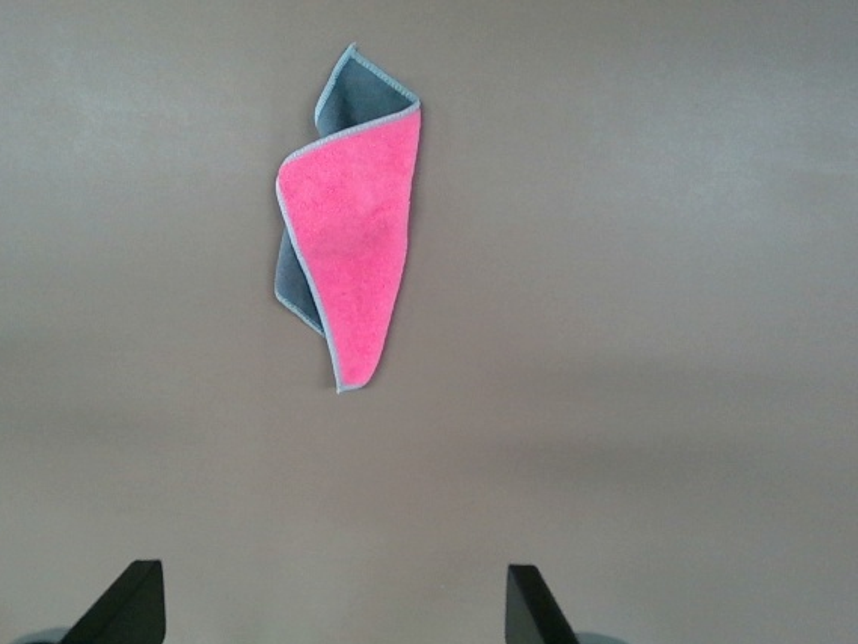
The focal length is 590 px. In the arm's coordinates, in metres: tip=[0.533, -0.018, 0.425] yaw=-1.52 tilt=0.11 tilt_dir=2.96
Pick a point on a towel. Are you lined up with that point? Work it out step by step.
Towel: pixel (343, 187)
Where the gripper would land: (375, 328)
Offset right in the image ≈ -0.027 m
Offset up in the image ≈ 0.133 m
Image right, in the arm's axes = (cos(yaw), sin(yaw)) = (cos(-1.52), sin(-1.52)) = (0.051, -0.999)
Image up, in the arm's axes = (-sin(yaw), cos(yaw)) = (0.999, 0.051)
Move = offset right × image right + offset up × image up = -0.027 × (0.051, -0.999) + 0.133 × (0.999, 0.051) = (0.131, 0.034) m
Target = tip + move = (0.533, -0.018) + (0.131, 0.034) = (0.664, 0.016) m
Length of the move = √(0.131² + 0.034²) = 0.135 m
Lined up (within 0.02 m)? 0.135 ≥ 0.02, so no
